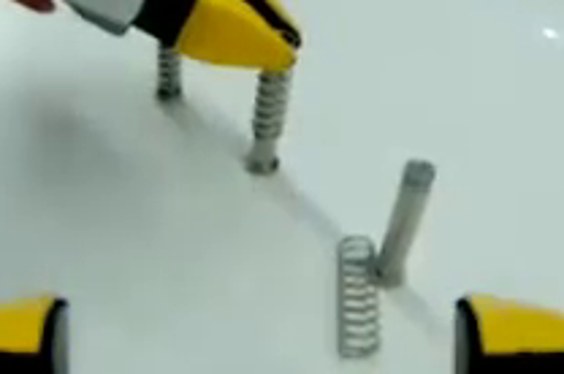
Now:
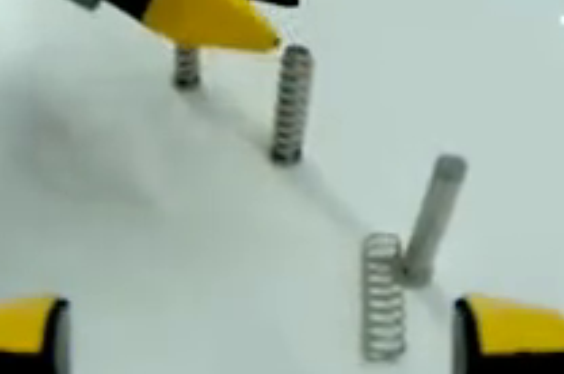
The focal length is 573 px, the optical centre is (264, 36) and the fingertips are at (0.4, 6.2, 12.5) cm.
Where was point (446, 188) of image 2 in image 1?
[414, 193]
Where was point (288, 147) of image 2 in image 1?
[266, 156]
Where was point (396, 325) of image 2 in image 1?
[370, 324]
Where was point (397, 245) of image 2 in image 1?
[370, 247]
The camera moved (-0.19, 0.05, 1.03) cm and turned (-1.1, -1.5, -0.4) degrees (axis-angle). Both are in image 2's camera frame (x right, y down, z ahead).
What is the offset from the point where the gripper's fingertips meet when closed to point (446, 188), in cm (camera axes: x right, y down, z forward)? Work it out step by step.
Match in image 1: (414, 193)
Lens distortion: too large to triangulate
Depth ≈ 18.0 cm
Right of the camera ≈ 6.1 cm
Down from the camera ≈ 5.1 cm
From the fingertips = (right, down, depth) - fingertips = (6.1, 5.1, 18.0) - (0.4, 6.2, 12.5) = (5.7, -1.1, 5.5) cm
Is that point where the fingertips would close? no
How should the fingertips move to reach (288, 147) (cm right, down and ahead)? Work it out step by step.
Match in image 1: (266, 156)
Lens distortion: small
With the camera's turn undone = (266, 156) rotated by (1.1, 1.5, 0.4) degrees = (280, 145)
Disparity in x = 280 - 288 = -8 px, too small to triangulate
Depth ≈ 25.8 cm
Right of the camera = (x - centre x) * depth / focal length = (288 - 264) * 25.8 / 573 = 1.1 cm
Down from the camera = (y - centre y) * depth / focal length = (147 - 36) * 25.8 / 573 = 5.0 cm
From the fingertips = (right, down, depth) - fingertips = (1.1, 5.0, 25.8) - (0.4, 6.2, 12.5) = (0.7, -1.2, 13.3) cm
Is that point where the fingertips would close? no
